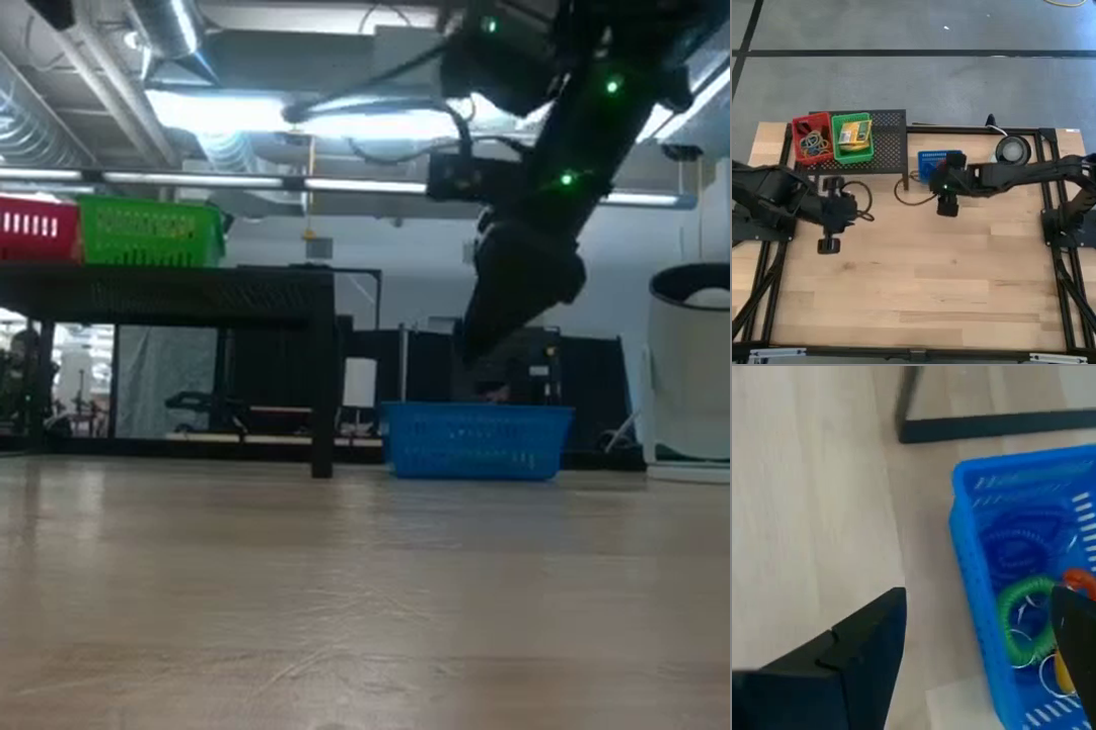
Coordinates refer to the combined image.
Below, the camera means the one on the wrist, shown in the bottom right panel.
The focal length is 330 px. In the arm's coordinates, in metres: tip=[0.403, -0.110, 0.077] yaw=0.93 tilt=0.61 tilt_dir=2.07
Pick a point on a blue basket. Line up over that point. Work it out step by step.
Blue basket: pixel (1054, 518)
Where the gripper would land: (926, 604)
Gap right in the picture ≈ 0.082 m
Gap up in the picture ≈ 0.056 m
Picture right, in the arm's axes = (cos(yaw), sin(yaw)) = (cos(0.93), sin(0.93)) = (0.598, 0.802)
Picture up, in the arm's axes = (-sin(yaw), cos(yaw)) = (-0.802, 0.598)
Move = gap right * picture right + gap up * picture up = 0.082 * (0.598, 0.802) + 0.056 * (-0.802, 0.598) = (0.004, 0.099) m
Goal = tip + move = (0.403, -0.110) + (0.004, 0.099) = (0.407, -0.011) m
Length of the move = sqrt(0.004^2 + 0.099^2) = 0.099 m
Lined up before the move (within 0.02 m)? 0.099 >= 0.02, so no
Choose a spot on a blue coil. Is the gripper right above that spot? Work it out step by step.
Blue coil: pixel (1019, 542)
Where the gripper would land: (926, 604)
Gap right in the picture ≈ 0.054 m
Gap up in the picture ≈ 0.038 m
Picture right, in the arm's axes = (cos(yaw), sin(yaw)) = (cos(0.93), sin(0.93)) = (0.598, 0.802)
Picture up, in the arm's axes = (-sin(yaw), cos(yaw)) = (-0.802, 0.598)
Move = gap right * picture right + gap up * picture up = 0.054 * (0.598, 0.802) + 0.038 * (-0.802, 0.598) = (0.002, 0.066) m
Goal = tip + move = (0.403, -0.110) + (0.002, 0.066) = (0.405, -0.044) m
Length of the move = sqrt(0.002^2 + 0.066^2) = 0.066 m
Lined up (within 0.02 m)? 0.066 >= 0.02, so no
